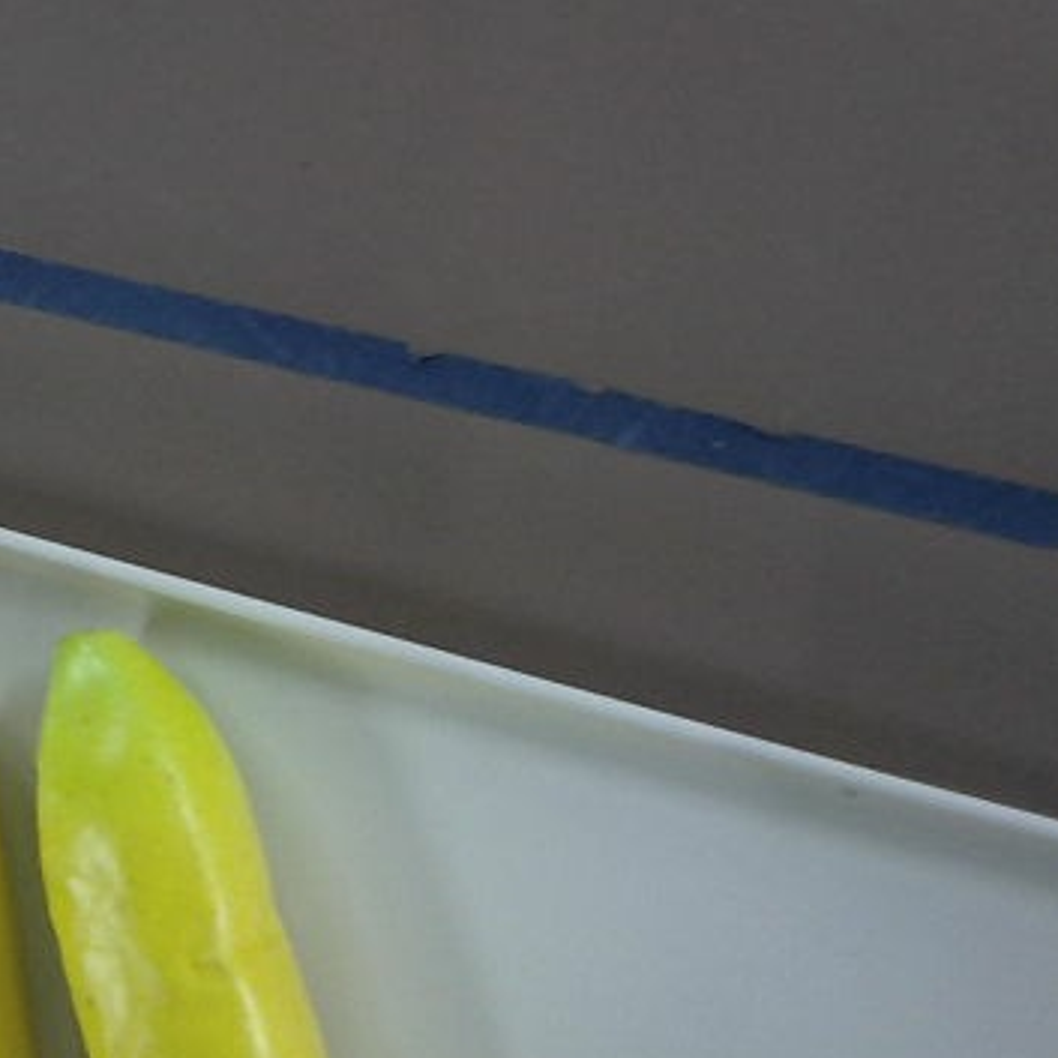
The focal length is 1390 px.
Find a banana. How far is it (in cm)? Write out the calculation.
Location: (181, 966)
Endpoints: (47, 898), (260, 834)
Size in pixels = √((260 - 47)² + (898 - 834)²) = 222 px
True size ≈ 3.6 cm
Distance = focal length × true size / size in pixels = 1390 × 3.6 / 222 = 22.5 cm
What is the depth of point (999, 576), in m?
0.241
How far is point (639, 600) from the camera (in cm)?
24.8
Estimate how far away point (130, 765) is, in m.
0.230
